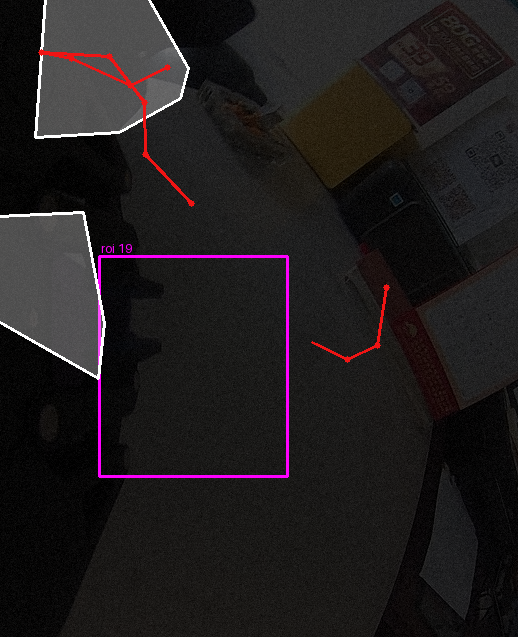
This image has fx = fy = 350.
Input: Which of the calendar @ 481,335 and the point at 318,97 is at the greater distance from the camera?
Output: The point at 318,97.
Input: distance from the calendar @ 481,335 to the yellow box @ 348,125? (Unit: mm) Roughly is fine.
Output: 428 millimetres.
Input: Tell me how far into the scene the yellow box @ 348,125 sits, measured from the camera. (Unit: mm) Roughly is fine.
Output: 568 millimetres.
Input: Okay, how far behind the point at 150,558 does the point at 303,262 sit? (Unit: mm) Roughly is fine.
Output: 259 millimetres.
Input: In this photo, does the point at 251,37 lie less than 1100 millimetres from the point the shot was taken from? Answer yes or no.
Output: Yes.
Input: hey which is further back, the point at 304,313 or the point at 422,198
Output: The point at 422,198.
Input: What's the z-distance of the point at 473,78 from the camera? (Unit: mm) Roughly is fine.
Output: 450 millimetres.
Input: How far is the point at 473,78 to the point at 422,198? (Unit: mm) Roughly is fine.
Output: 285 millimetres.
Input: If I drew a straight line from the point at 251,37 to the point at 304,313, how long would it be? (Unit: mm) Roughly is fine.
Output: 878 millimetres.
